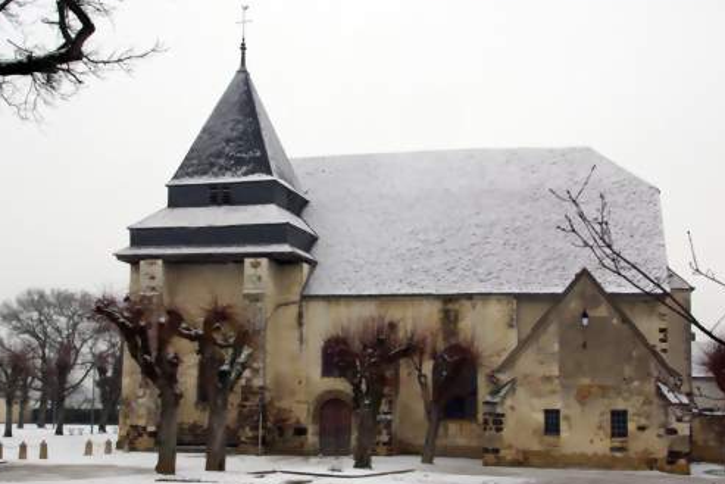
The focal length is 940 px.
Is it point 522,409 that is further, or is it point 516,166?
point 516,166

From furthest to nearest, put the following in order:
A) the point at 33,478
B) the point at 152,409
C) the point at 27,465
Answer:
the point at 152,409, the point at 27,465, the point at 33,478

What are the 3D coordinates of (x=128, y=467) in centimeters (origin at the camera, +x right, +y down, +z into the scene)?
(-673, 647, 2677)

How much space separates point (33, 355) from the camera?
225ft

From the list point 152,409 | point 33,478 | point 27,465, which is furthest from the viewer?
point 152,409

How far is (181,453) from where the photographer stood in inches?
1306

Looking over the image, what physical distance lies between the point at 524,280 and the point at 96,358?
41.5 m

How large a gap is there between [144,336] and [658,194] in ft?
73.0

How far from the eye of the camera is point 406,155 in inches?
1663

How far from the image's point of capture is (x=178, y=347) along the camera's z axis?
3637 cm

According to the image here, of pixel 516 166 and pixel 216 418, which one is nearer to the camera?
pixel 216 418

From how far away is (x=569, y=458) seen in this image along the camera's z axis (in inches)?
1189

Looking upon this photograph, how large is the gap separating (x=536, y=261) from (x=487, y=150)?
24.9ft

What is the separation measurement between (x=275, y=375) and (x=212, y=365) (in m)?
11.1

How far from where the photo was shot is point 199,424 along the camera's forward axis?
35.4m

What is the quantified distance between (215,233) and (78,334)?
4549cm

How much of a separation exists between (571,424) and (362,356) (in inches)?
295

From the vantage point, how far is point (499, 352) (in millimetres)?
34399

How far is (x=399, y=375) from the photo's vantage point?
114 ft

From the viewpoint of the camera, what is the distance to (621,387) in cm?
3041

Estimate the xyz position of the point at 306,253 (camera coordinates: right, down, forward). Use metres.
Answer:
(-2.20, 0.47, 36.91)

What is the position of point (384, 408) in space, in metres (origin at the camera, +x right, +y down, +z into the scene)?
(0.80, 6.03, 33.89)

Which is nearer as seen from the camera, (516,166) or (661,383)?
(661,383)
